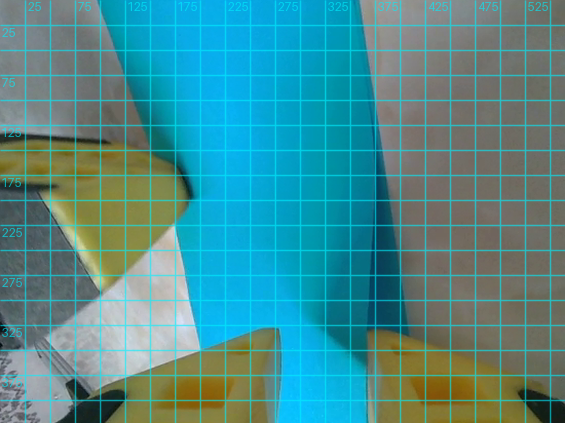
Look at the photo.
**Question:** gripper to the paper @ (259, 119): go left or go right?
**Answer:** left

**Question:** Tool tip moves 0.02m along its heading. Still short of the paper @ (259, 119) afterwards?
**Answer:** yes

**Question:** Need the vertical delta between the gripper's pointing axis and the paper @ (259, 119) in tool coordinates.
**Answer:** 0.045m up

